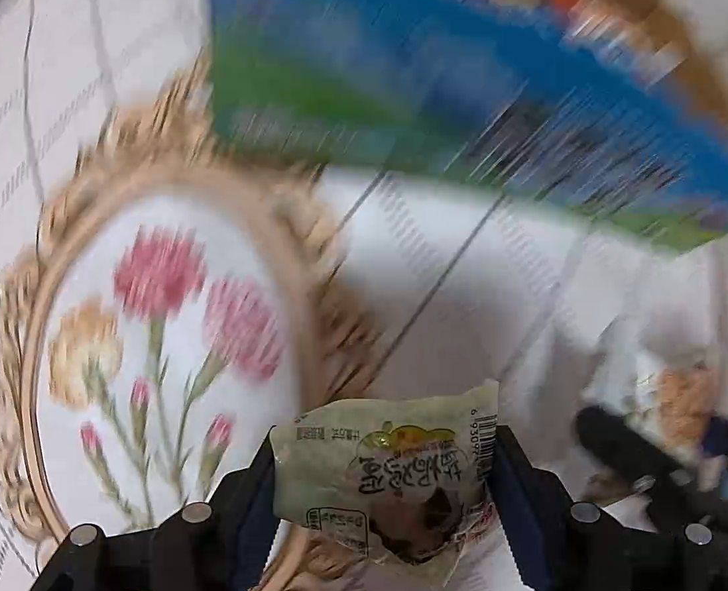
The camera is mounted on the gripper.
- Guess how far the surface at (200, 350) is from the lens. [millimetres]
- roughly 169 mm
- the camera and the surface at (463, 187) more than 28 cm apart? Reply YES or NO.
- NO
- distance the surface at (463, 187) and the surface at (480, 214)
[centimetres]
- roughly 1.7 cm
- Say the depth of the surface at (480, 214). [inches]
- roughly 8.1 in
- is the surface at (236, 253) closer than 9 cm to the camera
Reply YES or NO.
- NO
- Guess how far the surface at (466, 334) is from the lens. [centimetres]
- roughly 19.1 cm
